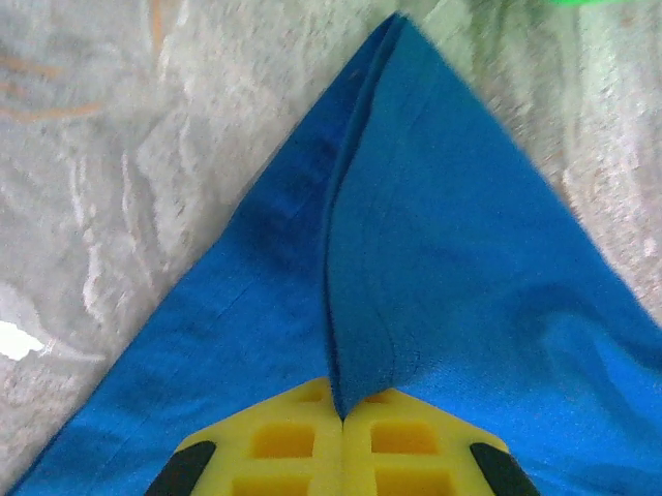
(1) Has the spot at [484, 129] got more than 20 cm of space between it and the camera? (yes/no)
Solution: no
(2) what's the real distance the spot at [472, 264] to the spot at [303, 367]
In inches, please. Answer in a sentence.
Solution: The vector from the spot at [472, 264] to the spot at [303, 367] has a length of 3.3 in.
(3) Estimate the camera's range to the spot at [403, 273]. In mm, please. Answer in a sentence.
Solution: In camera coordinates, the spot at [403, 273] has a depth of 162 mm.
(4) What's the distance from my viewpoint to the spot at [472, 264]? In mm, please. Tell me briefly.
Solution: The spot at [472, 264] sits 174 mm from the camera.
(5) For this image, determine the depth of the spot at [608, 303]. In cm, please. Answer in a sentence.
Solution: The distance from the camera to the spot at [608, 303] is 21.3 cm.
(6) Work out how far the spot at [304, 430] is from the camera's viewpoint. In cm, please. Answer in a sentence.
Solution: The z-distance from the camera to the spot at [304, 430] is 7.0 cm.
